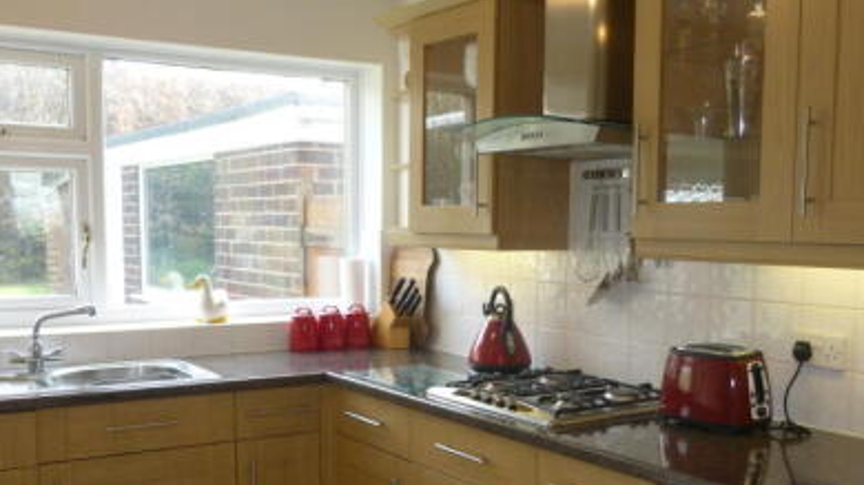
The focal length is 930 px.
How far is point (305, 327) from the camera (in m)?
3.647
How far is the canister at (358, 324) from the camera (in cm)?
384.5
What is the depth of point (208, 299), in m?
3.571
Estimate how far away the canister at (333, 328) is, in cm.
381.1
